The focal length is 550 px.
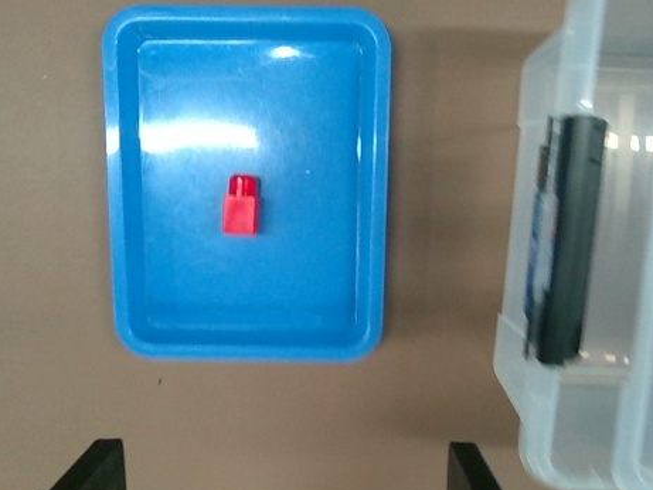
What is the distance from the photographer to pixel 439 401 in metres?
0.579

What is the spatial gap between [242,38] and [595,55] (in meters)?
0.308

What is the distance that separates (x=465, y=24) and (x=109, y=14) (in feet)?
1.109

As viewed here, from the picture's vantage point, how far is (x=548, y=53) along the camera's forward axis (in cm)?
46.7

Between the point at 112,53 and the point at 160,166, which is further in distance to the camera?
the point at 160,166

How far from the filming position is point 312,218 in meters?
0.553

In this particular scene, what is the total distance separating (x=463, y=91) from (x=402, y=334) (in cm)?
25.0

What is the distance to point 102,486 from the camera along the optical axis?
0.133 metres

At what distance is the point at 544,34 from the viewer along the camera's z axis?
53.3 centimetres

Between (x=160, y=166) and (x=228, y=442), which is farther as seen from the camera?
(x=228, y=442)

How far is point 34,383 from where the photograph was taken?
0.570 metres

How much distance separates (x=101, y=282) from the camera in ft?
1.828

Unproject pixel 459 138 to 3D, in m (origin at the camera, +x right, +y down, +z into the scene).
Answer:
(0.130, -0.105, 0.544)

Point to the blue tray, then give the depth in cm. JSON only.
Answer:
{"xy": [176, 305], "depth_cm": 56.1}

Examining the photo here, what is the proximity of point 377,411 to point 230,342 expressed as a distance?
174mm

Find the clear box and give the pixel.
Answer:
(571, 446)

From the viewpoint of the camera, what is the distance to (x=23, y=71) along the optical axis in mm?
529

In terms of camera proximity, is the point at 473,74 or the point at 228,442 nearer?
the point at 473,74

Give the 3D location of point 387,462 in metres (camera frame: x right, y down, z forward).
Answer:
(0.066, 0.237, 0.588)
